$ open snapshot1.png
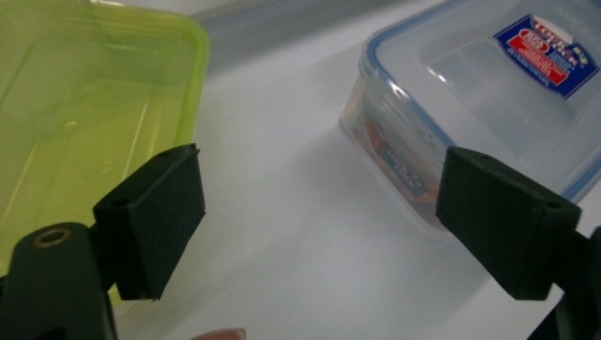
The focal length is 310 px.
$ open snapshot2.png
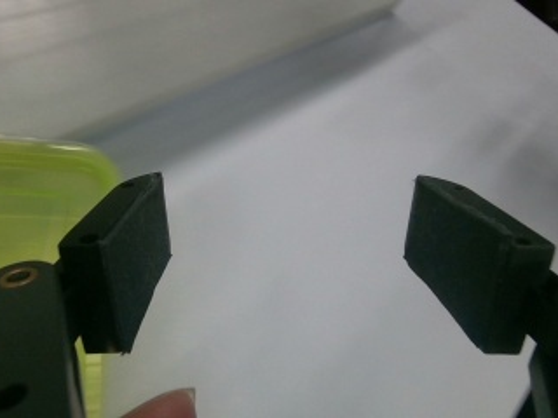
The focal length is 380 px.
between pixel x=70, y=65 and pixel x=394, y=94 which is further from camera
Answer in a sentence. I think pixel x=394, y=94.
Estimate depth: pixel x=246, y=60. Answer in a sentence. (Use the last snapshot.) Its depth is about 30 cm.
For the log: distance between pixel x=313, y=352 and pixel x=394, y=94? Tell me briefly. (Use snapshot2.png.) Best guess: 24 cm.
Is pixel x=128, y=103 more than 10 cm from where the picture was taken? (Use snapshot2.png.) Yep
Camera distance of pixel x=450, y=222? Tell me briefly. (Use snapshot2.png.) Looks like 9 cm.
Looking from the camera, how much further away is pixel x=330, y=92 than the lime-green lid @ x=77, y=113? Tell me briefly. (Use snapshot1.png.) by 4 cm
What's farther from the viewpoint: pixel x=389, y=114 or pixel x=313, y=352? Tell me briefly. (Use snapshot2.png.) Pixel x=389, y=114, I'd say.
